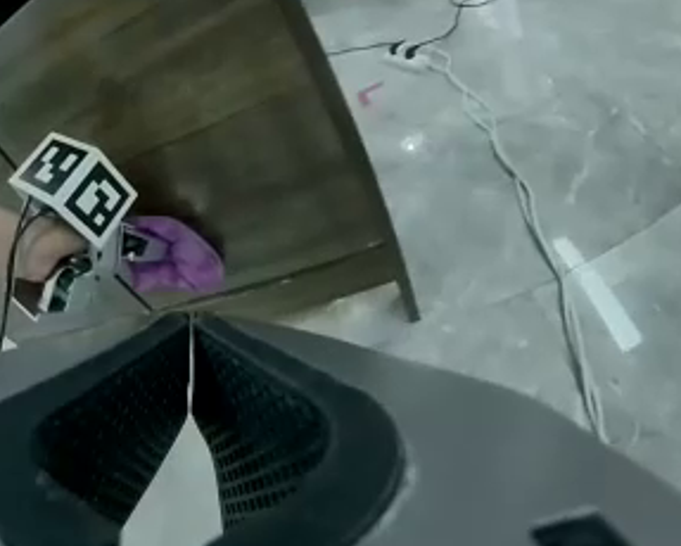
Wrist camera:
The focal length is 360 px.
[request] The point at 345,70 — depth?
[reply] 126.2 cm
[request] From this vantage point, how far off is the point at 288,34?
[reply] 26.6 cm
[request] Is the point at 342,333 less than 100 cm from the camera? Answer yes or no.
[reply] yes
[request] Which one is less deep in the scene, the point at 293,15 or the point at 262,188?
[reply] the point at 293,15
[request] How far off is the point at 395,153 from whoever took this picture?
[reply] 91.0 cm
